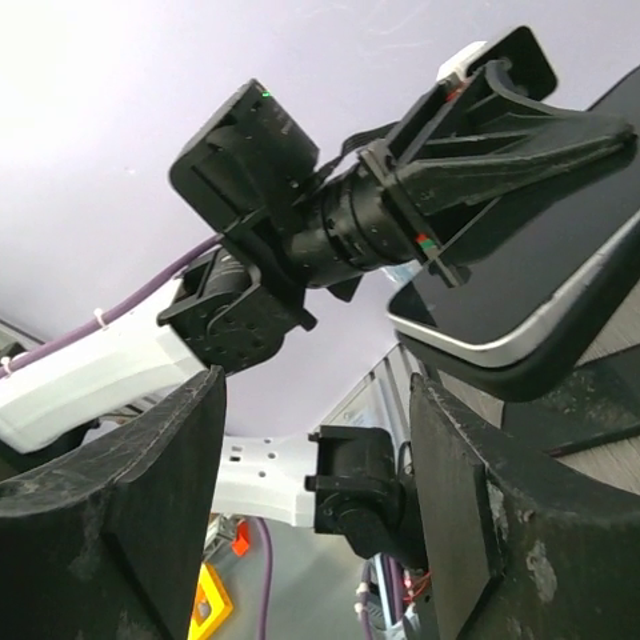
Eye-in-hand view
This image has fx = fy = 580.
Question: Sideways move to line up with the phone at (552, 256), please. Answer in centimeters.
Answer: The lateral offset of the phone at (552, 256) from the gripper fingertips is 6.7 cm to the right.

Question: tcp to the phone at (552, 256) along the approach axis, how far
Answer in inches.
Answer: The approach-axis offset between the TCP and the phone at (552, 256) is 1.4 in.

